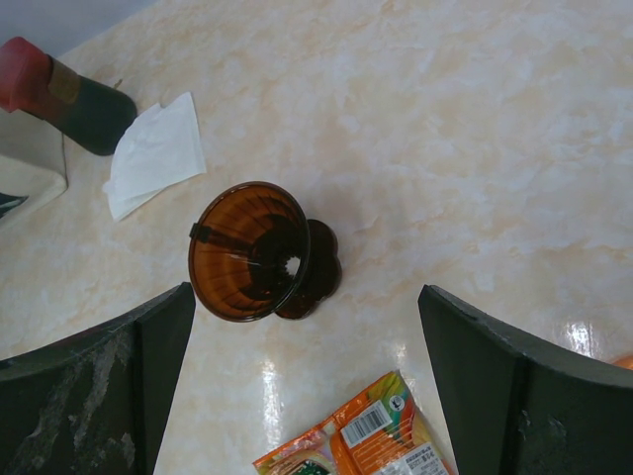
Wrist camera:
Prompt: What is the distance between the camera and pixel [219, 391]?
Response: The depth is 364 millimetres.

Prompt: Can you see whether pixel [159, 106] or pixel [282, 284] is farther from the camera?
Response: My answer is pixel [159, 106].

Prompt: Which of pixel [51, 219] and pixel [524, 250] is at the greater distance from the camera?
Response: Pixel [51, 219] lies farther out.

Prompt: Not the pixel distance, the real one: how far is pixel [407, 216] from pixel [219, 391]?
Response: Straight line: 237 millimetres.

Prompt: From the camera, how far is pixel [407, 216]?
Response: I'd estimate 326 millimetres.

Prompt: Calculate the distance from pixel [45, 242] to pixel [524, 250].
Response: 579 millimetres or so.

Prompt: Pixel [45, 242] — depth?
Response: It's 528 millimetres away.

